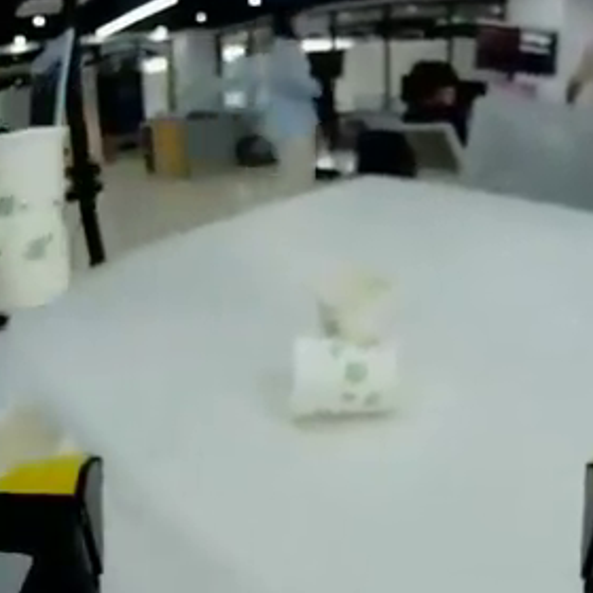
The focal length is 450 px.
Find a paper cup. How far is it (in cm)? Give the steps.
Location: (342, 378)
Endpoints: (293, 376), (397, 376)
Size in pixels = 397 - 293 = 104 px
True size ≈ 8.3 cm
Depth = focal length · true size / size in pixels = 450 · 8.3 / 104 = 35.9 cm
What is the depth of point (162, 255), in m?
0.733
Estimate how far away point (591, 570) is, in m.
0.068
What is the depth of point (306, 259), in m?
0.698
